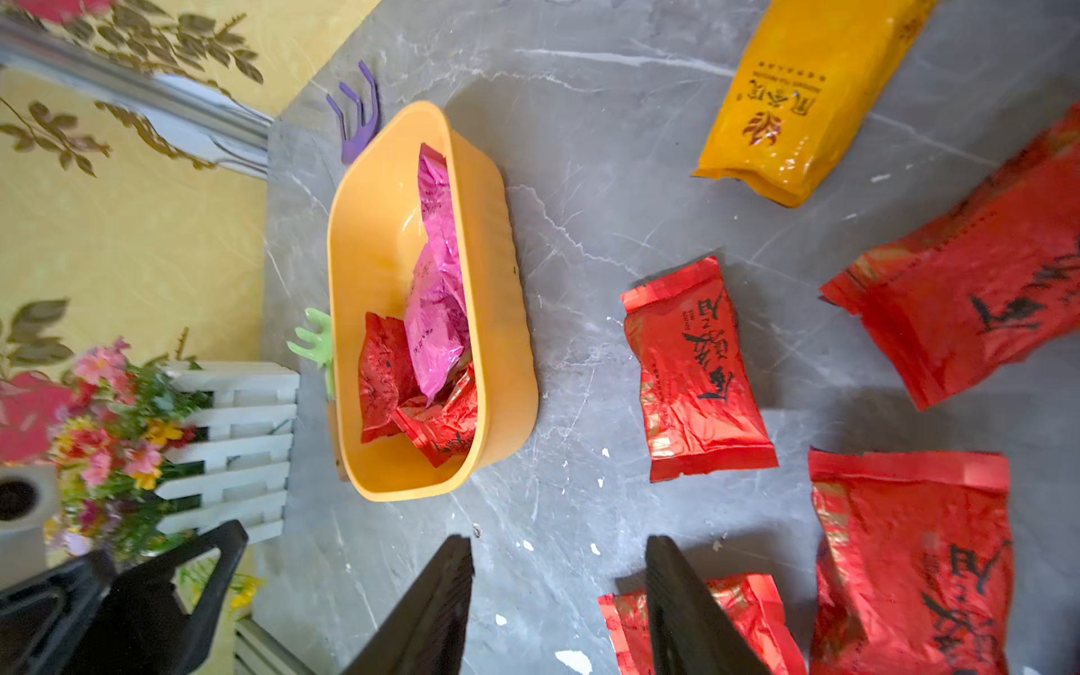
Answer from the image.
Q1. If you cut the photo in half but wanted to keep the part of the red tea bag at pixel <744, 594>, which half would you keep, left or right?
A1. right

Q2. With the least rotation, the arm should get the red tea bag at pixel <744, 594> off the edge of the image. Should the camera yaw left or right?
A2. left

Q3. Relative to the red sachet at pixel <706, 434>, is steering to the left a move away from or toward it?
A3. away from

